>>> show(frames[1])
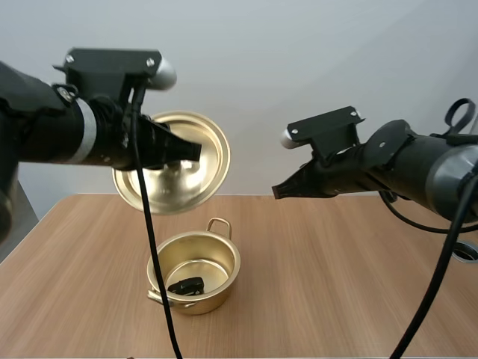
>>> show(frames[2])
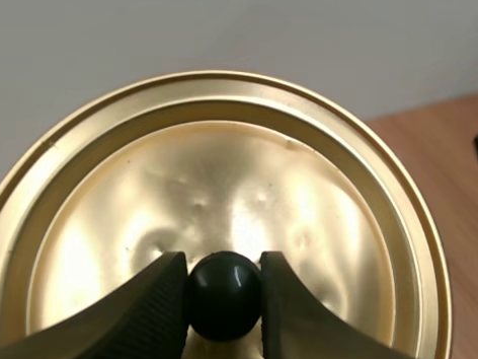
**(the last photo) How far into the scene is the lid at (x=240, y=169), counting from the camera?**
Approx. 6.6 inches

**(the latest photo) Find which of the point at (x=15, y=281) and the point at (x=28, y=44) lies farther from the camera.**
The point at (x=28, y=44)

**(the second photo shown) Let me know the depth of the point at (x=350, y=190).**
Approx. 6.6 inches

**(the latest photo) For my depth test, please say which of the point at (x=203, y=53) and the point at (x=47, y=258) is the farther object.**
The point at (x=203, y=53)

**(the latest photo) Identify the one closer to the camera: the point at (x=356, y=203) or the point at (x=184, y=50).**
The point at (x=356, y=203)

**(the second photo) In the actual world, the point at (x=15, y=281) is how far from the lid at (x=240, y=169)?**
Approx. 3.6 inches

